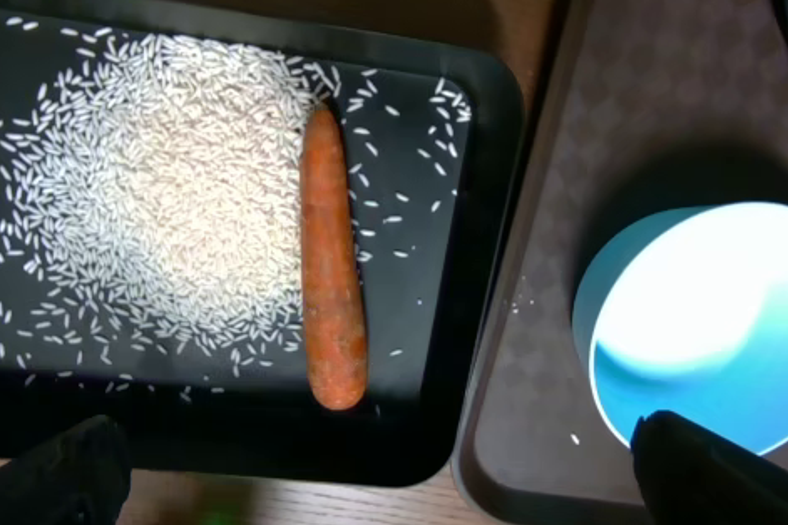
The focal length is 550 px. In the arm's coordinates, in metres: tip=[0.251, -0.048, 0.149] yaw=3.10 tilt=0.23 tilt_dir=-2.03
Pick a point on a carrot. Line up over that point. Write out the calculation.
Carrot: at (333, 318)
Spot straight below the gripper: (344, 252)
Gap right in the image ≈ -0.005 m
Gap up in the image ≈ -0.027 m
Image right, in the arm's axes = (cos(yaw), sin(yaw)) = (cos(3.10), sin(3.10)) = (-0.999, 0.042)
Image up, in the arm's axes = (-sin(yaw), cos(yaw)) = (-0.042, -0.999)
Move = gap right · image right + gap up · image up = -0.005 · (-0.999, 0.042) + (-0.027) · (-0.042, -0.999) = (0.006, 0.027) m
Target = tip + move = (0.251, -0.048) + (0.006, 0.027) = (0.257, -0.021) m
Length of the move = √(0.006² + 0.027²) = 0.028 m
Already lined up (within 0.02 m)? 0.028 ≥ 0.02, so no
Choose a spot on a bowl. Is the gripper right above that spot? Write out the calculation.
Bowl: at (720, 298)
Spot straight below the gripper: (344, 252)
Gap right in the image ≈ 0.184 m
Gap up in the image ≈ -0.029 m
Image right, in the arm's axes = (cos(yaw), sin(yaw)) = (cos(3.10), sin(3.10)) = (-0.999, 0.042)
Image up, in the arm's axes = (-sin(yaw), cos(yaw)) = (-0.042, -0.999)
Move = gap right · image right + gap up · image up = 0.184 · (-0.999, 0.042) + (-0.029) · (-0.042, -0.999) = (-0.183, 0.037) m
Target = tip + move = (0.251, -0.048) + (-0.183, 0.037) = (0.068, -0.011) m
Length of the move = √((-0.183)² + 0.037²) = 0.187 m
Lined up (within 0.02 m)? 0.187 ≥ 0.02, so no
